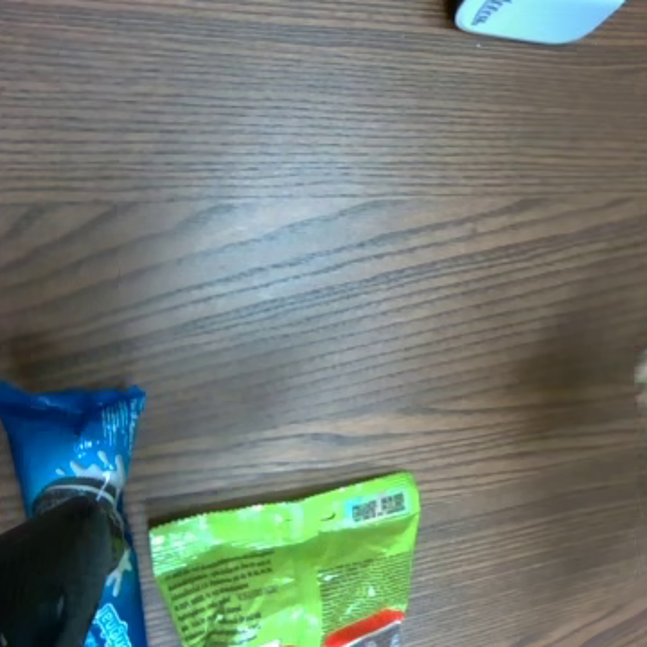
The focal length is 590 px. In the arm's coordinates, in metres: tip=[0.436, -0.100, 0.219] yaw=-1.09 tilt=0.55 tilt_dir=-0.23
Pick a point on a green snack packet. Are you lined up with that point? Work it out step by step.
Green snack packet: pixel (283, 574)
Spot straight below the gripper: (243, 368)
Error right in the image ≈ 0.017 m
Error up in the image ≈ -0.106 m
Image right, in the arm's axes = (cos(yaw), sin(yaw)) = (cos(-1.09), sin(-1.09)) = (0.462, -0.887)
Image up, in the arm's axes = (-sin(yaw), cos(yaw)) = (0.887, 0.462)
Move = error right · image right + error up · image up = 0.017 · (0.462, -0.887) + (-0.106) · (0.887, 0.462) = (-0.086, -0.064) m
Target = tip + move = (0.436, -0.100) + (-0.086, -0.064) = (0.350, -0.164) m
Length of the move = √((-0.086)² + (-0.064)²) = 0.107 m
Lined up (within 0.02 m)? 0.107 ≥ 0.02, so no
